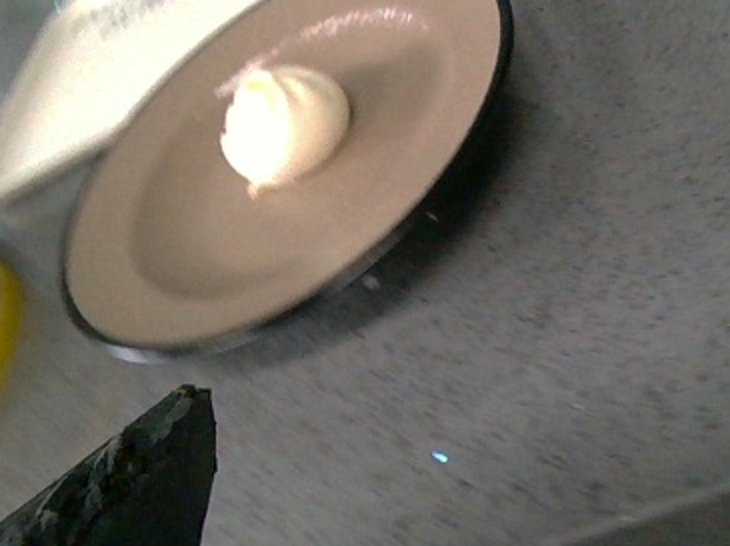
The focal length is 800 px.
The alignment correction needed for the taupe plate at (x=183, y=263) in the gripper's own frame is 12 centimetres to the left and 11 centimetres down.
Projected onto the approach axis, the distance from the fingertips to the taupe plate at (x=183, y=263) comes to 21 centimetres.
